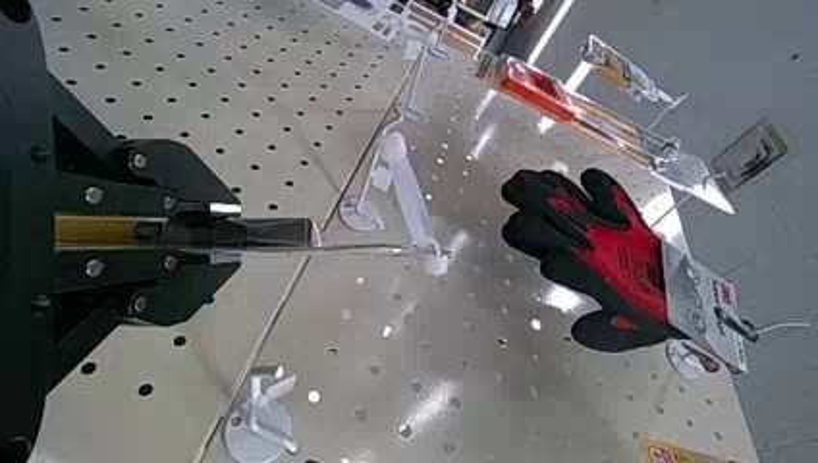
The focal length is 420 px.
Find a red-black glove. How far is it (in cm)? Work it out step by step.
Pixel: (583, 232)
Opposite edges: (535, 172), (655, 342)
Apparent size = sqrt((655 - 535)^2 + (342 - 172)^2) = 208 px
Actual size ≈ 14.6 cm
Distance from the camera = focal length * actual size / apparent size = 420 * 14.6 / 208 = 29.5 cm
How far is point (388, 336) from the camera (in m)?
0.280
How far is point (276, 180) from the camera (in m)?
0.326
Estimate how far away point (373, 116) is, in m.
0.428
